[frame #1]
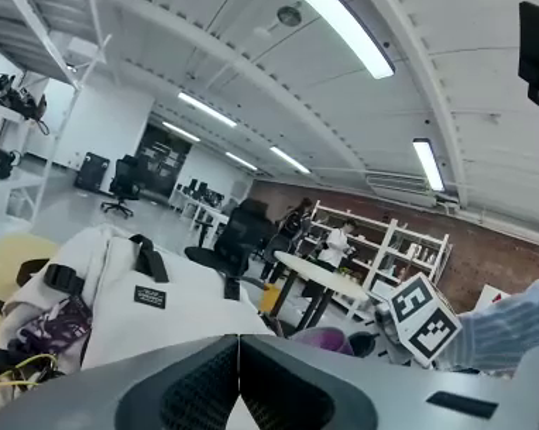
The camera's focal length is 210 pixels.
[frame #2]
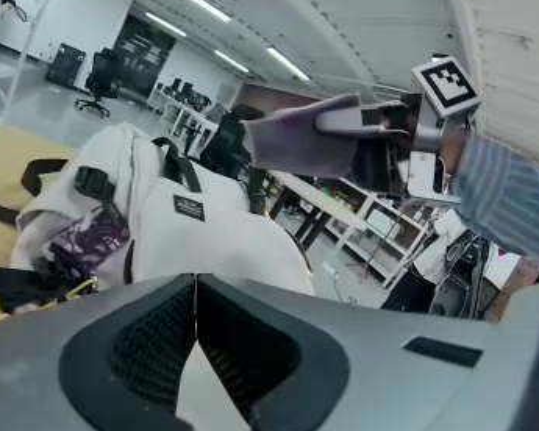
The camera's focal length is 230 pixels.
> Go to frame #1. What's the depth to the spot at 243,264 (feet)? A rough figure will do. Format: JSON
{"result_ft": 7}
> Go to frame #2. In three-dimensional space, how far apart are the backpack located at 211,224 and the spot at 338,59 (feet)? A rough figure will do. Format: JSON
{"result_ft": 15}
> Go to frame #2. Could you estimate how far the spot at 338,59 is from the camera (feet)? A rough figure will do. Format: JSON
{"result_ft": 12}
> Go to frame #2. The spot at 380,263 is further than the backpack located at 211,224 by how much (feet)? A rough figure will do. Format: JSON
{"result_ft": 12}
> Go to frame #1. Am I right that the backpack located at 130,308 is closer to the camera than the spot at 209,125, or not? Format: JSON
{"result": true}
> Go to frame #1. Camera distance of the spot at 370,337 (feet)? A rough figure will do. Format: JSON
{"result_ft": 1}
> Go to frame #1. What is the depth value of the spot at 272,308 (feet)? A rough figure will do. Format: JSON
{"result_ft": 7}
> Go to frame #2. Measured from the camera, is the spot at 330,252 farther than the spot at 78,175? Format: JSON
{"result": true}
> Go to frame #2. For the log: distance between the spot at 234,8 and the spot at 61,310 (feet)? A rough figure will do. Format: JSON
{"result_ft": 16}
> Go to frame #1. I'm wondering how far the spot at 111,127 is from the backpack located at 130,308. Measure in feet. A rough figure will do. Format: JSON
{"result_ft": 18}
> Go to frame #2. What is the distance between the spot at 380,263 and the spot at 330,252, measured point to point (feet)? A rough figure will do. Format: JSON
{"result_ft": 3}
